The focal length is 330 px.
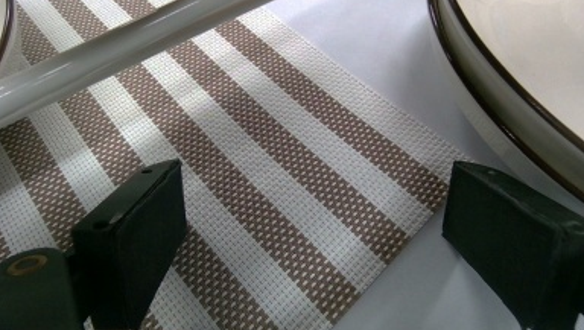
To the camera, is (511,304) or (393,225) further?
(393,225)

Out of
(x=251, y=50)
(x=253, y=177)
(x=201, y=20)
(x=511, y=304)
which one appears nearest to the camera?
(x=511, y=304)

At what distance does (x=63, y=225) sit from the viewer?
100 millimetres

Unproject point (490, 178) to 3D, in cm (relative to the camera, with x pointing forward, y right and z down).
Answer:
(7.5, 4.5, 0.3)

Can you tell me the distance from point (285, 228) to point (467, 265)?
0.177ft

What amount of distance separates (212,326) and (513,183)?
8.2 centimetres

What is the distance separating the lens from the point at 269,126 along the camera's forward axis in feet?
0.386

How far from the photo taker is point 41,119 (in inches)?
4.66

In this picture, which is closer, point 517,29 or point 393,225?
point 393,225

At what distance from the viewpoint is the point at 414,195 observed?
106 millimetres

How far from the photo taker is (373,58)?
135 millimetres

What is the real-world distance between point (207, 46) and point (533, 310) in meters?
0.134

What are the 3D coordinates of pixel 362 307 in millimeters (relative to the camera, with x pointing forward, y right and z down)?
(90, 19, 39)

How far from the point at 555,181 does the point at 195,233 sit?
0.094 m

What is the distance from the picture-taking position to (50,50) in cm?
13.5

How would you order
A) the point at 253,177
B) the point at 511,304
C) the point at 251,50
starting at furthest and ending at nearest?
the point at 251,50 → the point at 253,177 → the point at 511,304

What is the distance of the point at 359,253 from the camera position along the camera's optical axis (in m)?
0.097

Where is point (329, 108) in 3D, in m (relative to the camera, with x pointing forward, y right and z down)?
(0.122, 0.014, -0.021)

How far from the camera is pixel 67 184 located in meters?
0.106

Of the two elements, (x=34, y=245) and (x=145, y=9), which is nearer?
(x=34, y=245)

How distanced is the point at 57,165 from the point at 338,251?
0.319 feet

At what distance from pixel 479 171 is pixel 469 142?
42 millimetres

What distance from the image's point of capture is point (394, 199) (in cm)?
10.5
